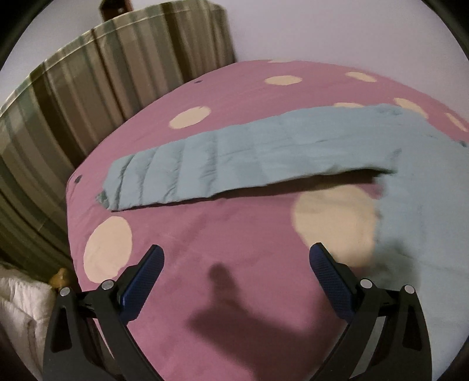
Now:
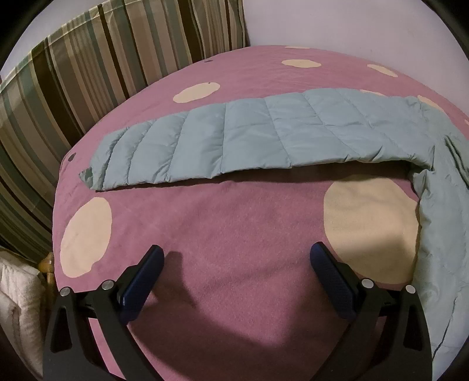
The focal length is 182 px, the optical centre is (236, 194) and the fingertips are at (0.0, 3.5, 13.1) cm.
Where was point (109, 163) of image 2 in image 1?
[122, 187]
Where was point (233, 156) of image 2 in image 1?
[224, 178]
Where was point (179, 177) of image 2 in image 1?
[184, 198]
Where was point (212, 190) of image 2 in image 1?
[210, 205]
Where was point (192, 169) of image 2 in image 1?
[194, 191]
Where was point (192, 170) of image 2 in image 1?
[194, 191]
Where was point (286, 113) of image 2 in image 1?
[265, 138]
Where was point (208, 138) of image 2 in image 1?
[204, 165]
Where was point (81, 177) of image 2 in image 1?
[97, 200]
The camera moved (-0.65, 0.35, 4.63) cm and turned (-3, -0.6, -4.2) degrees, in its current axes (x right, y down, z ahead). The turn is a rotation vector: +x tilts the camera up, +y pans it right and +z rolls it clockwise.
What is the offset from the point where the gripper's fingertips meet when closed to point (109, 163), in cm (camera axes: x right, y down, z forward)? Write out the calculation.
Match in image 1: (122, 187)
Lens distortion: too large to triangulate
Depth by eye: about 17.2 cm
Right of the camera: about -14.8 cm
Down from the camera: about -3.5 cm
Offset = (right, down, depth) - fingertips = (-14.8, -3.5, 17.2) - (0.0, 3.5, 13.1) = (-14.8, -7.0, 4.1) cm
Between the fingers? no
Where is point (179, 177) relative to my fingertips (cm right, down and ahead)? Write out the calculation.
Match in image 1: (184, 198)
Lens distortion: small
With the camera's turn undone = (184, 198) rotated by (3, 0.6, 4.2) degrees = (186, 185)
Shift in y = 185 - 177 = 8 px, too small to triangulate
Depth by eye: about 14.4 cm
Right of the camera: about -4.7 cm
Down from the camera: about -1.4 cm
Offset = (right, down, depth) - fingertips = (-4.7, -1.4, 14.4) - (0.0, 3.5, 13.1) = (-4.7, -4.9, 1.3) cm
Between the fingers? no
